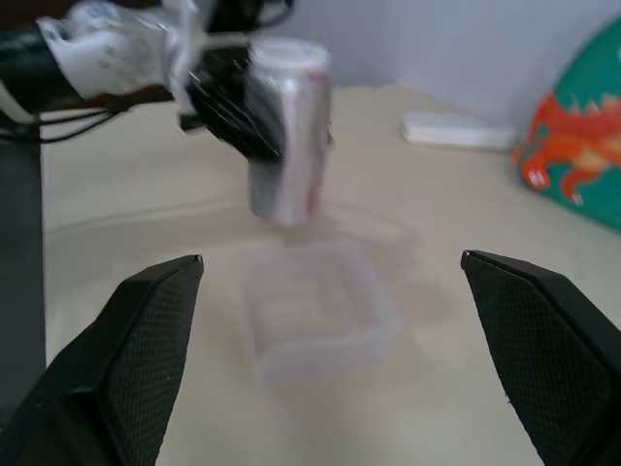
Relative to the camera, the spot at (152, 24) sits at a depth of 27 cm.
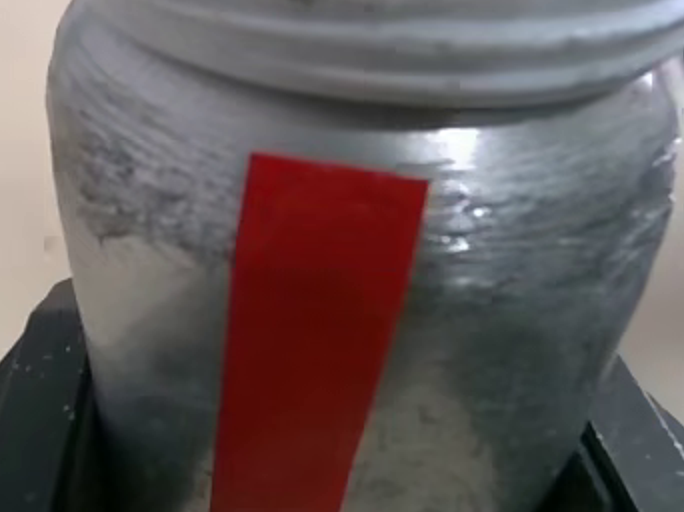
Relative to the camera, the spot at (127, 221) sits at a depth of 5 cm.
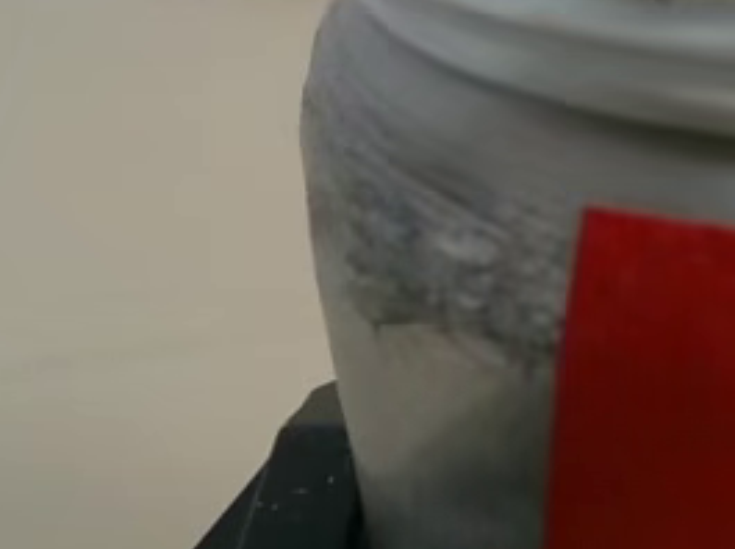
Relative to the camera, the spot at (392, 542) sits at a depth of 6 cm.
